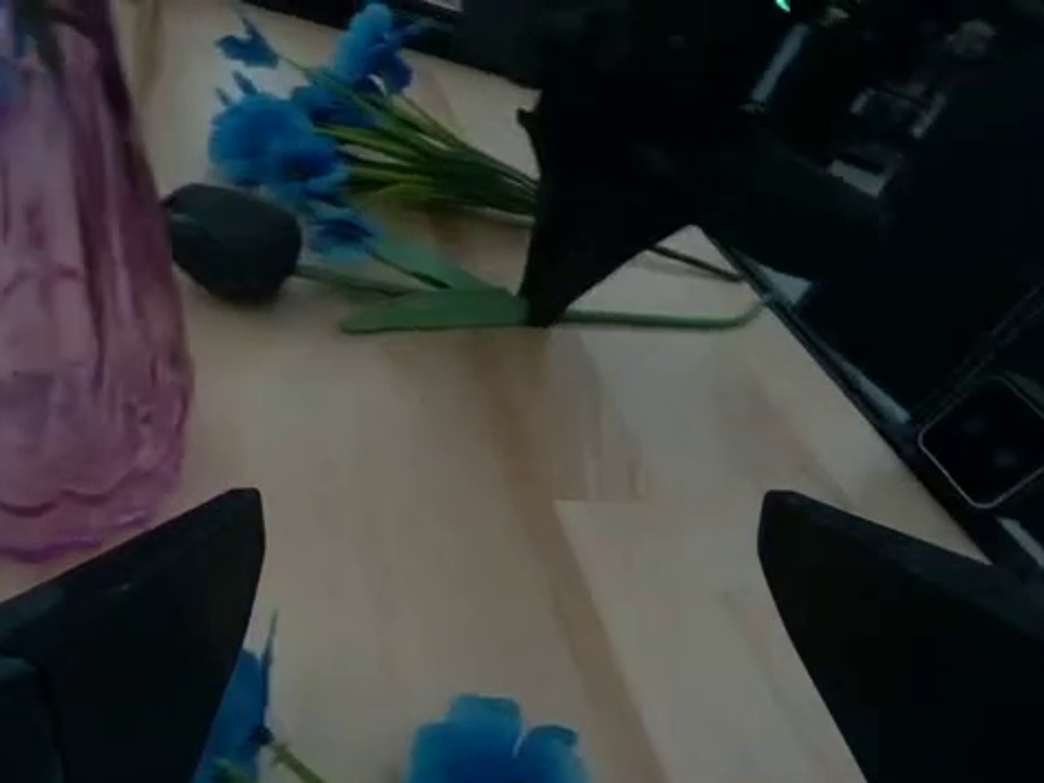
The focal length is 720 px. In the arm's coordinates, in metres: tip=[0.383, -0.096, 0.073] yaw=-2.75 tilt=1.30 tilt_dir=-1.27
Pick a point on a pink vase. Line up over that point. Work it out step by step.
Pink vase: at (3, 331)
Spot straight below the gripper: (411, 728)
Offset right in the image ≈ -0.091 m
Offset up in the image ≈ 0.031 m
Image right, in the arm's axes = (cos(yaw), sin(yaw)) = (cos(-2.75), sin(-2.75)) = (-0.924, -0.382)
Image up, in the arm's axes = (-sin(yaw), cos(yaw)) = (0.382, -0.924)
Move = offset right × image right + offset up × image up = -0.091 × (-0.924, -0.382) + 0.031 × (0.382, -0.924) = (0.096, 0.006) m
New position = tip + move = (0.383, -0.096) + (0.096, 0.006) = (0.479, -0.090) m
Distance to move = √(0.096² + 0.006²) = 0.096 m
Lined up before the move (within 0.02 m)? 0.096 ≥ 0.02, so no
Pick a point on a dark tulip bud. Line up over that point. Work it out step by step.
Dark tulip bud: at (235, 239)
Spot straight below the gripper: (411, 728)
Offset right in the image ≈ -0.075 m
Offset up in the image ≈ 0.139 m
Image right, in the arm's axes = (cos(yaw), sin(yaw)) = (cos(-2.75), sin(-2.75)) = (-0.924, -0.382)
Image up, in the arm's axes = (-sin(yaw), cos(yaw)) = (0.382, -0.924)
Move = offset right × image right + offset up × image up = -0.075 × (-0.924, -0.382) + 0.139 × (0.382, -0.924) = (0.122, -0.100) m
New position = tip + move = (0.383, -0.096) + (0.122, -0.100) = (0.505, -0.196) m
Distance to move = √(0.122² + (-0.100)²) = 0.158 m
Lined up before the move (within 0.02 m)? 0.158 ≥ 0.02, so no
